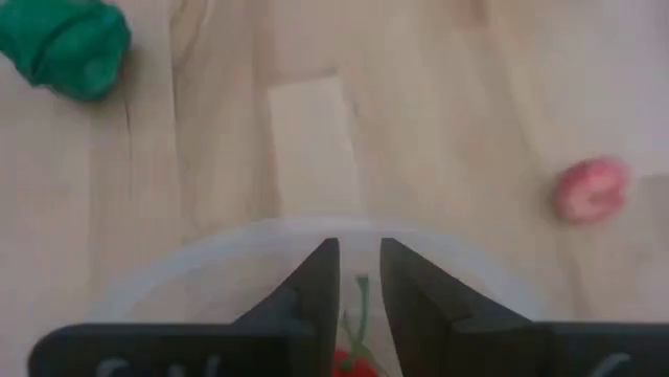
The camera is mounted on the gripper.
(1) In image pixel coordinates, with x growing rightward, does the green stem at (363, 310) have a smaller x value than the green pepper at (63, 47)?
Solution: No.
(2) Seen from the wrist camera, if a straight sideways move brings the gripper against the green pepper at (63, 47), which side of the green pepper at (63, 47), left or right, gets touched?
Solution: Right.
